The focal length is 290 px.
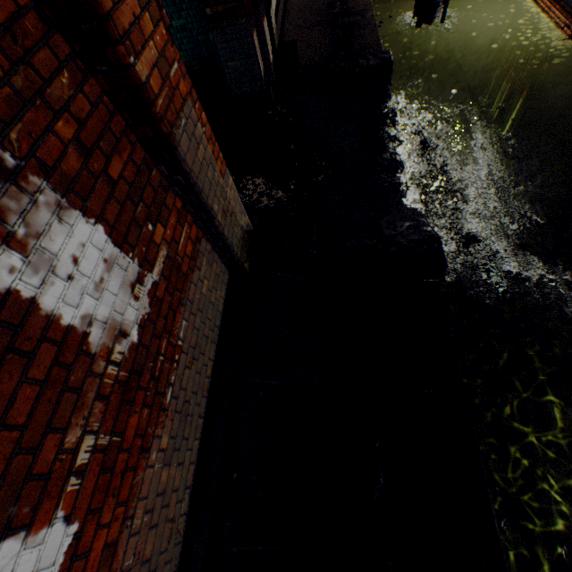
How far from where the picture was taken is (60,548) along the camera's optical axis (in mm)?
1161

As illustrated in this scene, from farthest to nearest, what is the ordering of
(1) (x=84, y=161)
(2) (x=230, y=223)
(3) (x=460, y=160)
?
(3) (x=460, y=160) > (2) (x=230, y=223) > (1) (x=84, y=161)

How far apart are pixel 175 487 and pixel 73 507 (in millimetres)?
865

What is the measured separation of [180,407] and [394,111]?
18.9 ft

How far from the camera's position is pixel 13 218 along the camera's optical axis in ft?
3.43

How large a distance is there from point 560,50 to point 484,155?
3215 mm

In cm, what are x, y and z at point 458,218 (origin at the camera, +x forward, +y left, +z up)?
(970, -587, 229)

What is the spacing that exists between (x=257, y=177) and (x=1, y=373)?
476 cm

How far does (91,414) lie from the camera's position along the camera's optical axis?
1.33m

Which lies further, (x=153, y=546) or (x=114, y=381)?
(x=153, y=546)

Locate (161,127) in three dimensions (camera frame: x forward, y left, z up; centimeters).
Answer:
(165, 72, 91)

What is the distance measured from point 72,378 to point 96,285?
43cm

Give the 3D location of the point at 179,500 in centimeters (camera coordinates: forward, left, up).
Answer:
(199, 74, -149)

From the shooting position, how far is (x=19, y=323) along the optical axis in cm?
105

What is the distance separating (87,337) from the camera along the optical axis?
1326 millimetres

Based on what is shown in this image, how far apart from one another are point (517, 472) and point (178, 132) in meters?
8.96

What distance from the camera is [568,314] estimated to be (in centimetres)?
790

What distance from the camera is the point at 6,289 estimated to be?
1.01 metres

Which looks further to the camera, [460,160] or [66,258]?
[460,160]

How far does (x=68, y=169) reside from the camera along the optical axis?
1269mm

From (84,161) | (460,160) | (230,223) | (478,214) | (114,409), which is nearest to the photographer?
(84,161)

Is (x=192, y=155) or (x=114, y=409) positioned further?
(x=192, y=155)

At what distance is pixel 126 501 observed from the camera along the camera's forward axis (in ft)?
4.98
